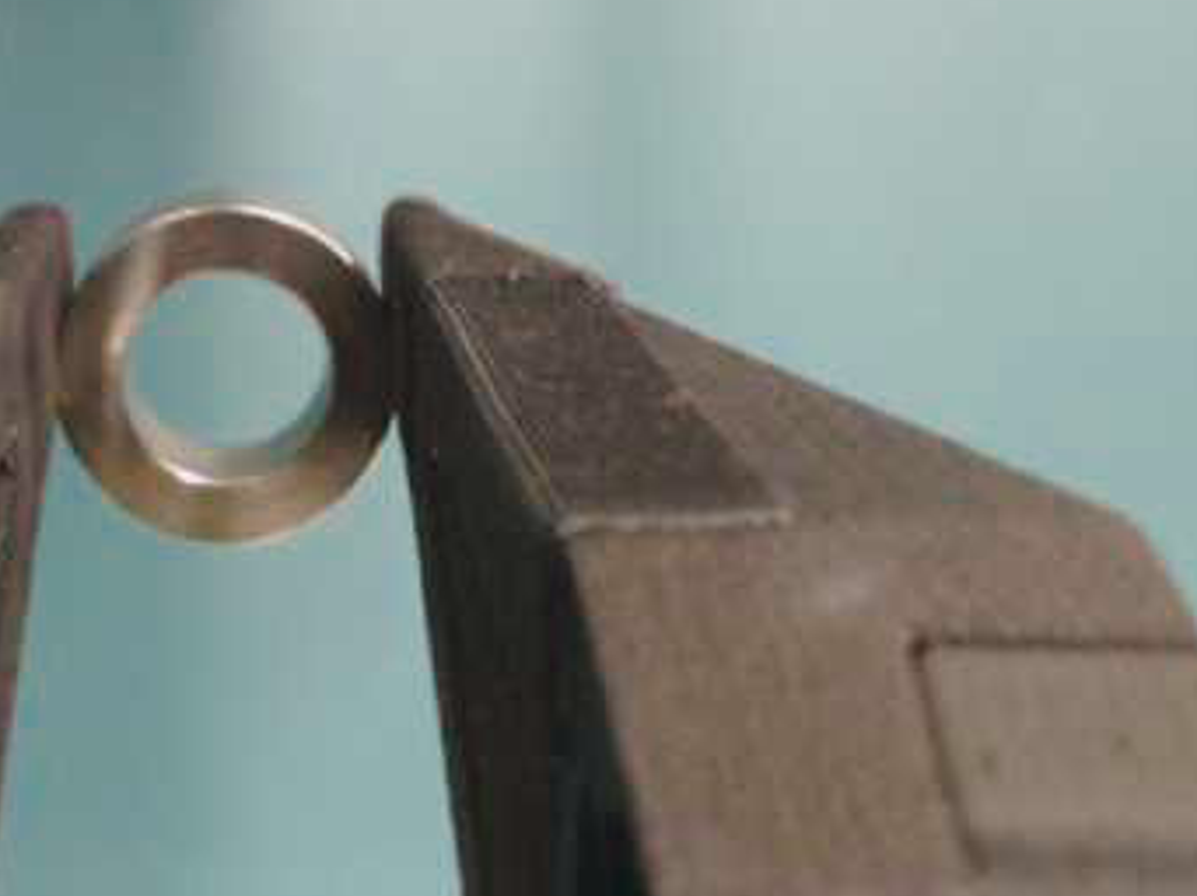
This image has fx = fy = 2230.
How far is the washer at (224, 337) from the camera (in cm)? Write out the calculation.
Real span: about 2.4 cm
Opposite edges: (224, 204), (224, 540)
Span in the image = 540 - 204 = 336 px
Depth = focal length * real span / span in the image = 2230 * 2.4 / 336 = 15.9 cm
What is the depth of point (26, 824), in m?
0.231
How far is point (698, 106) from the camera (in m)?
0.277
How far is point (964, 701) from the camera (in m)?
0.074
